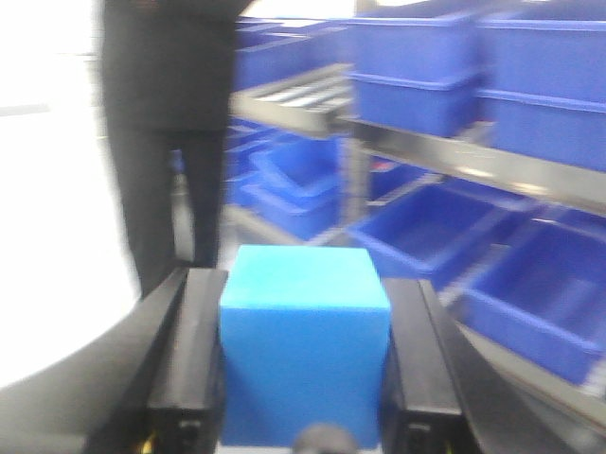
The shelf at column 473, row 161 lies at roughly 45.3 in from the camera.
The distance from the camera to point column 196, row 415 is 3.1 in.
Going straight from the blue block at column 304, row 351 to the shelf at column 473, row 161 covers 45.3 in.
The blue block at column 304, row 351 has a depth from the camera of 3.8 in.
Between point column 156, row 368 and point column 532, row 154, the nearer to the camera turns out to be point column 156, row 368.
